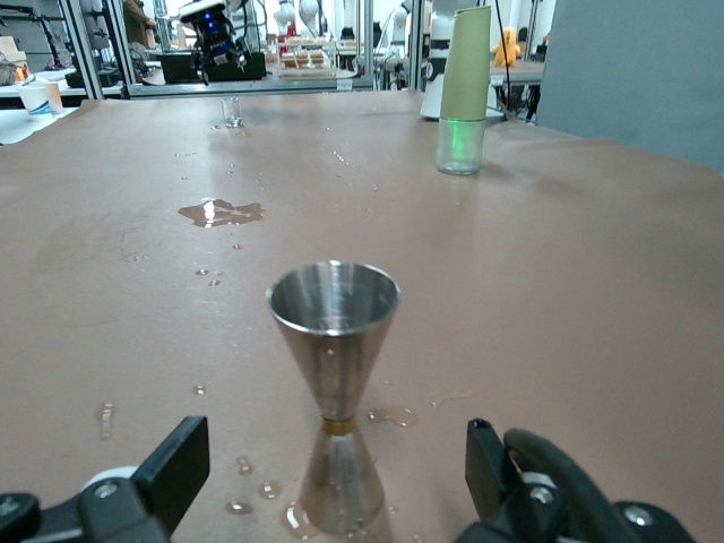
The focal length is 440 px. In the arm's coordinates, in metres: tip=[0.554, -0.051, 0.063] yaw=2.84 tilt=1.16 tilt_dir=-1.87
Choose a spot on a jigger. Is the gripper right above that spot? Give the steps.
Jigger: pixel (333, 308)
Spot straight below the gripper: (337, 441)
Offset right in the image ≈ -0.002 m
Offset up in the image ≈ 0.033 m
Image right, in the arm's axes = (cos(yaw), sin(yaw)) = (cos(2.84), sin(2.84)) = (-0.955, 0.297)
Image up, in the arm's axes = (-sin(yaw), cos(yaw)) = (-0.297, -0.955)
Move = offset right × image right + offset up × image up = -0.002 × (-0.955, 0.297) + 0.033 × (-0.297, -0.955) = (-0.008, -0.032) m
Goal = tip + move = (0.554, -0.051) + (-0.008, -0.032) = (0.546, -0.083) m
Distance to move = √((-0.008)² + (-0.032)²) = 0.033 m
Lined up (within 0.02 m)? 0.033 ≥ 0.02, so no
